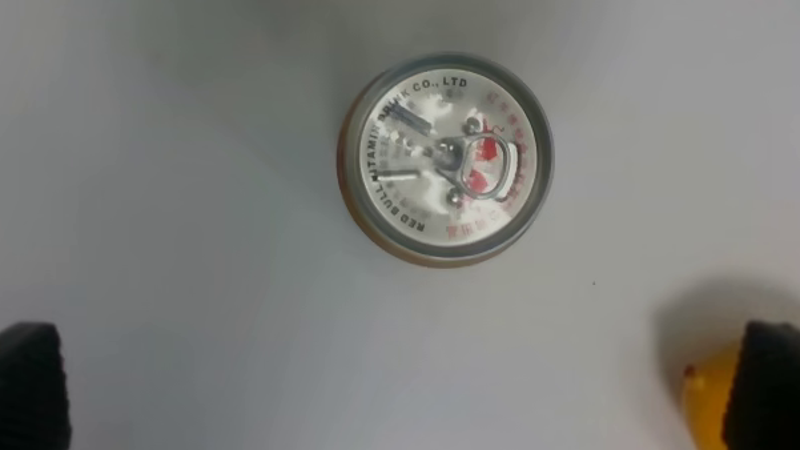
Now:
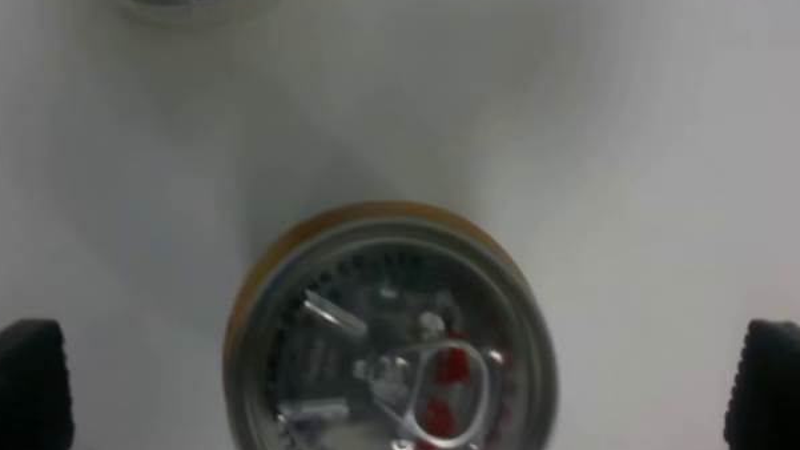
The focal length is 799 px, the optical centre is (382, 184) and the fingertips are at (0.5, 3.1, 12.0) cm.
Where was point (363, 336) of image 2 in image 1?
[428, 131]
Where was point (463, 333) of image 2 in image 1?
[493, 129]
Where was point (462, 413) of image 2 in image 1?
[492, 178]
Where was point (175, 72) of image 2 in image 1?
out of view
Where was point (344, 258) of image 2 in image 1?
[416, 81]
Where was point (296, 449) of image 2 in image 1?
[387, 199]
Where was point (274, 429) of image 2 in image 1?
[374, 186]
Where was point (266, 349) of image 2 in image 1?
[369, 137]
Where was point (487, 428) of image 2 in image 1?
[509, 186]
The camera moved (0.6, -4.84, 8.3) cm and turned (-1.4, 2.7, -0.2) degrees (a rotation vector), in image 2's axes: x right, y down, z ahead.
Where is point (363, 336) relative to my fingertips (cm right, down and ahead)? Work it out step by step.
In image 1: (428, 131)
Lens distortion: small
Without the rotation = (428, 131) rotated by (1.4, -2.7, 0.2) degrees = (391, 112)
Parallax in y = 112 - 336 = -224 px
Pixels from centre = 112 - 184 = -72 px
Depth = (focal length × move down - pixels from centre × move ahead) / parallax = (799 × (-4.84) - (-72) × 8.3) / (-224) = (-3867.16 - (-597.6)) / (-224) = -3269.56 / (-224) = 14.6 cm
Right of the camera = (x - centre x) × depth / focal length = (363 - 382) × 14.6 / 799 = -0.3 cm
Down from the camera = (y - centre y) × depth / focal length = (336 - 184) × 14.6 / 799 = 2.8 cm
From the fingertips = (right, down, depth) - fingertips = (-0.3, 2.8, 14.6) - (0.5, 3.1, 12.0) = (-0.8, -0.3, 2.6) cm
If I closed now, would that point be between the fingertips? no
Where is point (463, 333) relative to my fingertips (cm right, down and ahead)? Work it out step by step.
In image 1: (493, 129)
Lens distortion: small
Without the rotation = (493, 129) rotated by (1.4, -2.7, 0.2) degrees = (455, 110)
Parallax in y = 110 - 333 = -223 px
Pixels from centre = 110 - 184 = -74 px
Depth = (focal length × move down - pixels from centre × move ahead) / parallax = (799 × (-4.84) - (-74) × 8.3) / (-223) = (-3867.16 - (-614.2)) / (-223) = -3252.96 / (-223) = 14.6 cm
Right of the camera = (x - centre x) × depth / focal length = (463 - 382) × 14.6 / 799 = 1.5 cm
Down from the camera = (y - centre y) × depth / focal length = (333 - 184) × 14.6 / 799 = 2.7 cm
From the fingertips = (right, down, depth) - fingertips = (1.5, 2.7, 14.6) - (0.5, 3.1, 12.0) = (1.0, -0.4, 2.6) cm
If I closed now, would that point be between the fingertips? no
